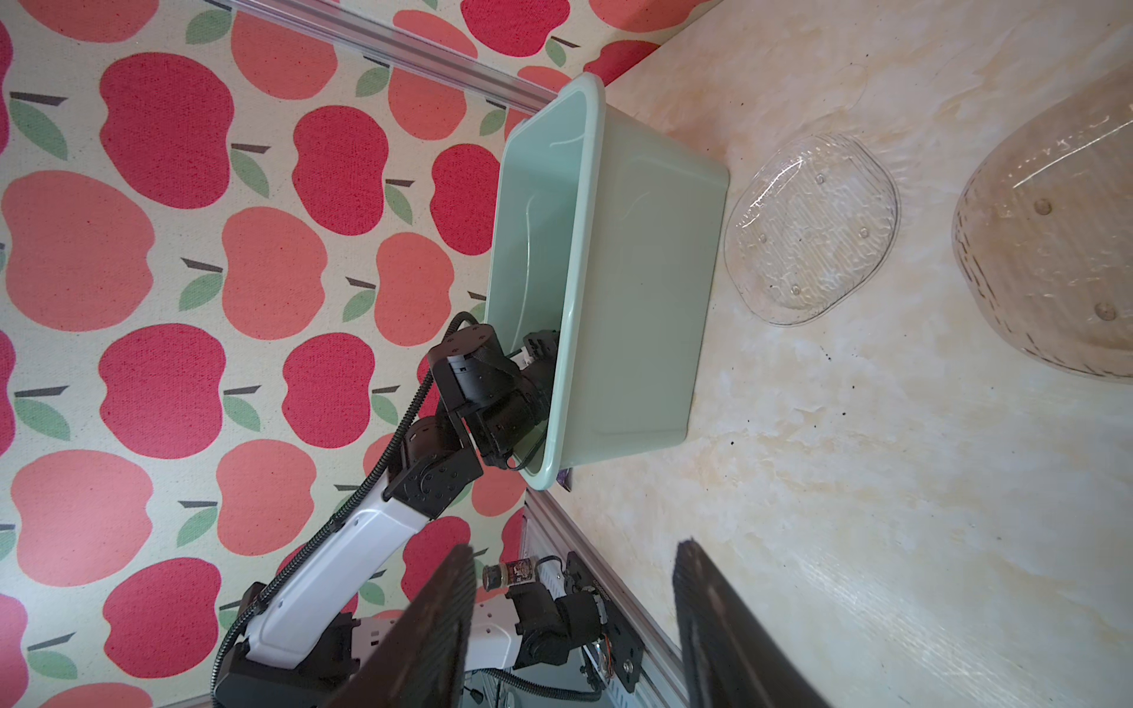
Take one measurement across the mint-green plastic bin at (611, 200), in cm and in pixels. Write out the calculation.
Physical size ≈ 29.0 cm
Opposite edges: (491, 269), (707, 305)
Size in pixels = sqrt((707 - 491)^2 + (305 - 269)^2) = 219 px
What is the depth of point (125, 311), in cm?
53.6
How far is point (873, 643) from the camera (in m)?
0.293
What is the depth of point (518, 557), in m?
0.892
